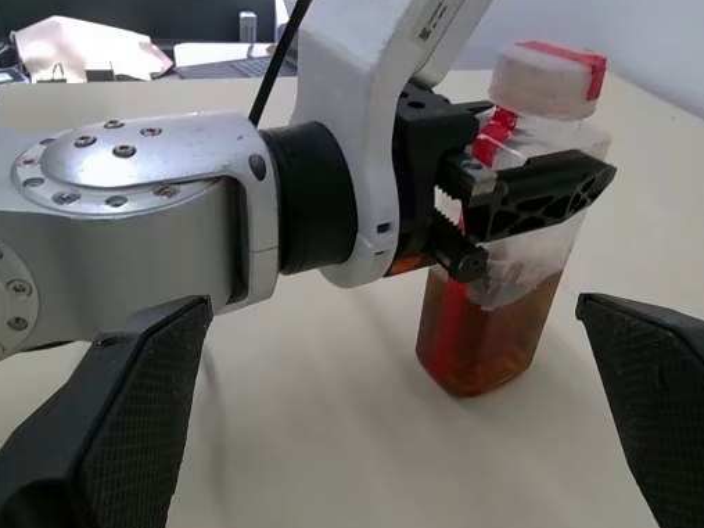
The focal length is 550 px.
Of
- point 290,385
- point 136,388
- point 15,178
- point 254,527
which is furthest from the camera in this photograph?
point 290,385

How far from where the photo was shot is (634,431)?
0.086 meters

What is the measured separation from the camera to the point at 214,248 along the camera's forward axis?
0.151 m

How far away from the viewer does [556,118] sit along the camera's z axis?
0.192 m

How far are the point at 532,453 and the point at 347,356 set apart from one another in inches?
3.85

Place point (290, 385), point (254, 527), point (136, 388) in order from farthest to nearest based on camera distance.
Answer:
1. point (290, 385)
2. point (254, 527)
3. point (136, 388)

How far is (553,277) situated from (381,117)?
12.9 centimetres

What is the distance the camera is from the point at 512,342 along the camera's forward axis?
25.3cm

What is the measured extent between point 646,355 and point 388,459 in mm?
171

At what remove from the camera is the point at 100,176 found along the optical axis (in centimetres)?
13.9

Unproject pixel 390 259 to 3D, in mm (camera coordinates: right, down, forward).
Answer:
(12, -1, 175)

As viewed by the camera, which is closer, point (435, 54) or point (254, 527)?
point (435, 54)

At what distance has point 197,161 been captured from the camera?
0.476ft

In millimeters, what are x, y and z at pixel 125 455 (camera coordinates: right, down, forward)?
(-27, 23, 65)

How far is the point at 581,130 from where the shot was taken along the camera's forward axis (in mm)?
199

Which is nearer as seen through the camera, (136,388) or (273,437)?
(136,388)

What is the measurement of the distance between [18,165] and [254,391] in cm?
15.2

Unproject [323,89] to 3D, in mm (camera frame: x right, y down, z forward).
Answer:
(-8, -52, 163)

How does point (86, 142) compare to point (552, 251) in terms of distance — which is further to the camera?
point (552, 251)

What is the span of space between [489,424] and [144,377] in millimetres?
214

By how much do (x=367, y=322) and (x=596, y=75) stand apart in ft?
0.555

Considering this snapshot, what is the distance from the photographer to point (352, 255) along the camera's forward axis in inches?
6.85

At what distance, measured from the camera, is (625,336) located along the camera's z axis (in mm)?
89
